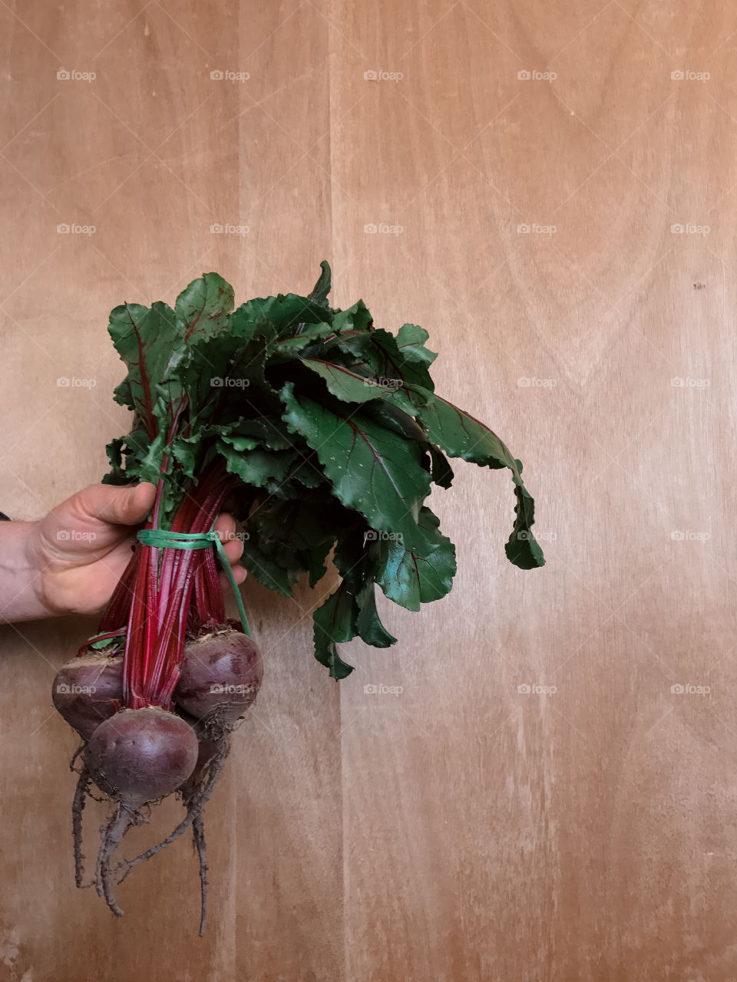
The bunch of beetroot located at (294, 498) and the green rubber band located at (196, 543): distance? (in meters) roughly 0.077 m
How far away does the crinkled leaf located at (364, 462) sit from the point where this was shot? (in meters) It's 0.762 m away.
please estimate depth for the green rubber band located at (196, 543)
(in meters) Somewhere near 0.816 m.
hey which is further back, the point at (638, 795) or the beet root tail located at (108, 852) The point at (638, 795), it's more distant.
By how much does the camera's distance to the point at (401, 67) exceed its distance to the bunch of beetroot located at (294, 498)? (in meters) By about 0.226 m.
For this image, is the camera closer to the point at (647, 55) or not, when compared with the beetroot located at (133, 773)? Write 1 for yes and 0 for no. 0
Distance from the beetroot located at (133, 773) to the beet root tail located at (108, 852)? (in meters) Best guess: 0.078 m.
